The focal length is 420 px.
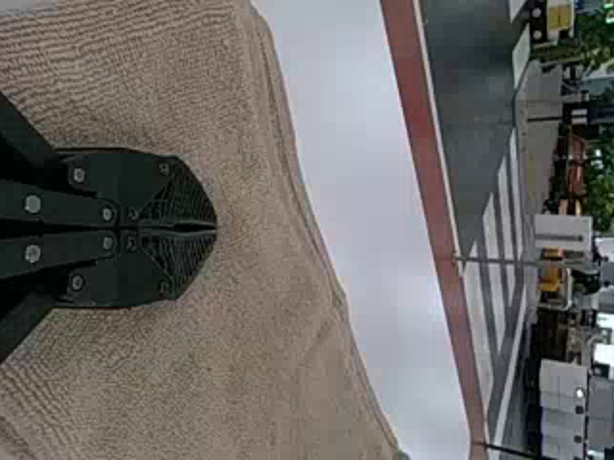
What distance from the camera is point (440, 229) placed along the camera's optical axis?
9.202 feet

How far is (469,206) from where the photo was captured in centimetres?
337.4

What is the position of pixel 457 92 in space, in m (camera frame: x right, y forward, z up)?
(1.144, 3.051, 1.043)

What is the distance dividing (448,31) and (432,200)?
3.994ft

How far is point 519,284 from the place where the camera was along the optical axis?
550.4 centimetres

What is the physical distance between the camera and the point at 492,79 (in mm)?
3881

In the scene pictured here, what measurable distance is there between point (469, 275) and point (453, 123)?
1.293 metres

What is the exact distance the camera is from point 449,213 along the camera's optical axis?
2.976 m

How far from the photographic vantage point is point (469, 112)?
328.5 cm

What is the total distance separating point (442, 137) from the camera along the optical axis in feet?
9.162

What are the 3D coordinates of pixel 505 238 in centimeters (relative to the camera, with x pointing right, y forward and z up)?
(230.1, 462.0, -9.9)

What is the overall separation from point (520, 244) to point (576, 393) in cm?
375.8

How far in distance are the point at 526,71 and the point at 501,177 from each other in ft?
6.755

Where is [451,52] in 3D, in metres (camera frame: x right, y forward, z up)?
(1.049, 2.908, 1.287)

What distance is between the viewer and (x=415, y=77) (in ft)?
7.831

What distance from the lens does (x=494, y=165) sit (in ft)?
13.296
